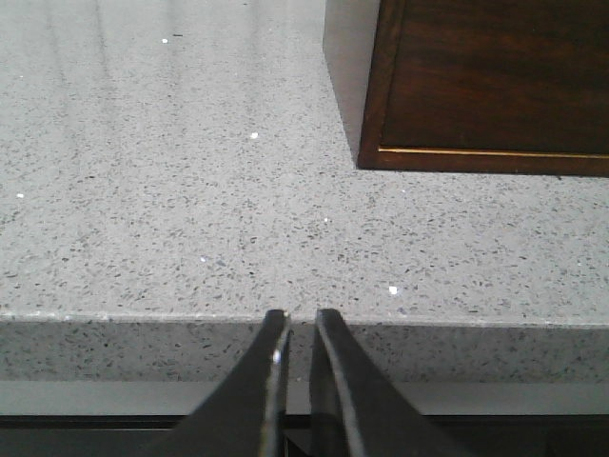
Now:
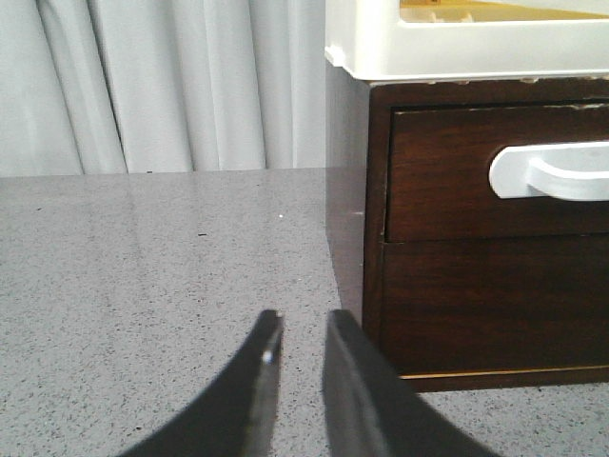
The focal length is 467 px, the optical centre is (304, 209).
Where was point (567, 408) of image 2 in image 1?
[591, 195]
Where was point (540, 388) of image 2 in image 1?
[560, 177]
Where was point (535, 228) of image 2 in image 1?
out of view
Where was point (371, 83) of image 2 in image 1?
out of view
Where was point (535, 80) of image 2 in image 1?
out of view
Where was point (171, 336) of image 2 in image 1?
[136, 110]
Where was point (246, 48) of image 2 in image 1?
out of view
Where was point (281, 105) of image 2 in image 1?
out of view
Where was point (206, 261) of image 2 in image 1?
[182, 56]
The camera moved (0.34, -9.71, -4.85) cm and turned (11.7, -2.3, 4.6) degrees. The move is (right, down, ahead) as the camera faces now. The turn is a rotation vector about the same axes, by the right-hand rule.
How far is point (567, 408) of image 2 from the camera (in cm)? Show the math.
Match in image 1: (591, 195)
Lens distortion: small
Corrected for the turn = (591, 195) rotated by (-11.7, 2.3, -4.6) degrees = (622, 267)
Disparity in y = 267 − 408 = -141 px
Pixels from centre = 267 − 209 = 58 px
Depth = (focal length × move down − pixels from centre × move ahead) ÷ disparity = (467 × (-9.71) − 58 × (-4.85)) ÷ (-141) = (-4534.57 − (-281.3)) ÷ (-141) = -4253.27 ÷ (-141) = 30.2 cm
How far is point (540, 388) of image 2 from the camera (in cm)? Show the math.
Match in image 1: (560, 177)
Lens distortion: small
Corrected for the turn = (560, 177) rotated by (-11.7, 2.3, -4.6) degrees = (586, 251)
Disparity in y = 251 − 388 = -137 px
Pixels from centre = 251 − 209 = 42 px
Depth = (focal length × move down − pixels from centre × move ahead) ÷ disparity = (467 × (-9.71) − 42 × (-4.85)) ÷ (-137) = (-4534.57 − (-203.7)) ÷ (-137) = -4330.87 ÷ (-137) = 31.6 cm
